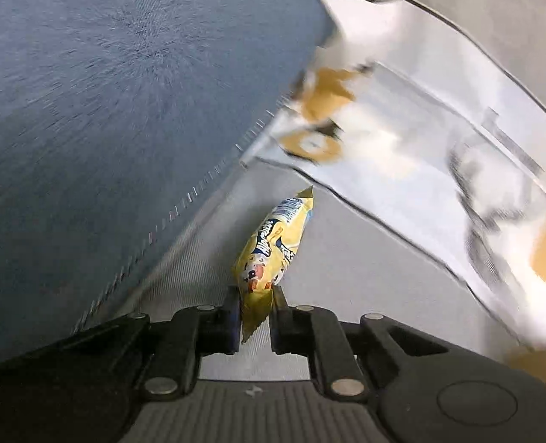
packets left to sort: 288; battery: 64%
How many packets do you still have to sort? 288 packets
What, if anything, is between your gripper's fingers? The lower end of a small yellow packet is between the gripper's fingertips.
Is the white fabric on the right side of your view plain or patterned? Patterned
Let me know the depth of the spot at <350, 273>. I need it in m. Leave out the unit. 0.235
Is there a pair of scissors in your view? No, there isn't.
